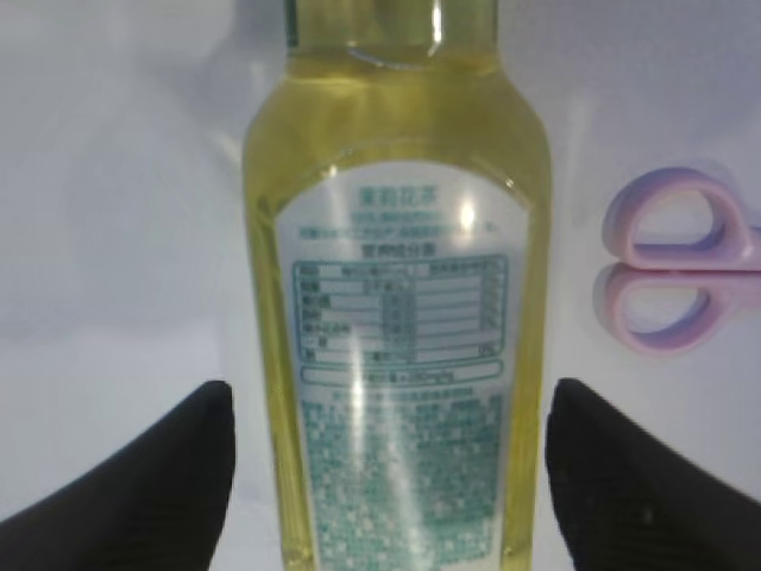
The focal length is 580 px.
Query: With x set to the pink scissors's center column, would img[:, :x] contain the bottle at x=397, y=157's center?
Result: Yes
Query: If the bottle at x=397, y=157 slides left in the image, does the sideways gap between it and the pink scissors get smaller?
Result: No
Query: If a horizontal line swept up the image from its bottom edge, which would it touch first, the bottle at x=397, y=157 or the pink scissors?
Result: The pink scissors
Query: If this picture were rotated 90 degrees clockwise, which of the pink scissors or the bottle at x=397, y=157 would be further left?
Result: The pink scissors
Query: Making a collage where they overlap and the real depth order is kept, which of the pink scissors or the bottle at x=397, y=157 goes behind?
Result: The pink scissors
